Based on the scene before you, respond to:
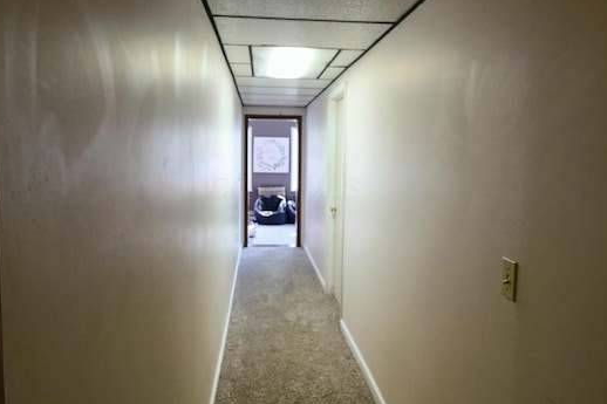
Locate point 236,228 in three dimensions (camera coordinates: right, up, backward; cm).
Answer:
(-85, -33, -436)

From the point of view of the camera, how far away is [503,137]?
1.10m

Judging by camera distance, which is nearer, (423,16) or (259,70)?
(423,16)

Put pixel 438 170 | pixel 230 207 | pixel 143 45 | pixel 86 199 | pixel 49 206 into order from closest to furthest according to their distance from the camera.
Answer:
pixel 49 206 < pixel 86 199 < pixel 143 45 < pixel 438 170 < pixel 230 207

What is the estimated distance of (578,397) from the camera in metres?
0.87

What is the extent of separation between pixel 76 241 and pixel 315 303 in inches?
127

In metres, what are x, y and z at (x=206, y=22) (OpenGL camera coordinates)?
(-0.48, 0.88, -1.67)

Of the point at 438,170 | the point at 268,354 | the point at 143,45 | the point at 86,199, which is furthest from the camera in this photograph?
the point at 268,354

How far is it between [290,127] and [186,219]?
7454 mm

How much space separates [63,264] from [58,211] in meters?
0.08

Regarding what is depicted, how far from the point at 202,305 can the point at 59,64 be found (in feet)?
4.71

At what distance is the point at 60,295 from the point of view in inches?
20.0

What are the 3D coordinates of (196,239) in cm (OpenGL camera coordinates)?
(-48, -17, -155)

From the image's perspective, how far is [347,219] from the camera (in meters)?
3.11

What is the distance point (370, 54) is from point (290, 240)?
456 centimetres

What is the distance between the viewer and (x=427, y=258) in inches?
63.0

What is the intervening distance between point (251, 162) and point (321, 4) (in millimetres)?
7111

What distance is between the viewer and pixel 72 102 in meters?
0.52

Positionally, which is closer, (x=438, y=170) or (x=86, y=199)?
(x=86, y=199)

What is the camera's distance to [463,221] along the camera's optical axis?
4.35 feet

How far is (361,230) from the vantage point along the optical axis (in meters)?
2.63

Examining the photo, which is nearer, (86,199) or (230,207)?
(86,199)

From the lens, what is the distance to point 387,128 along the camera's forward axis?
6.77 ft
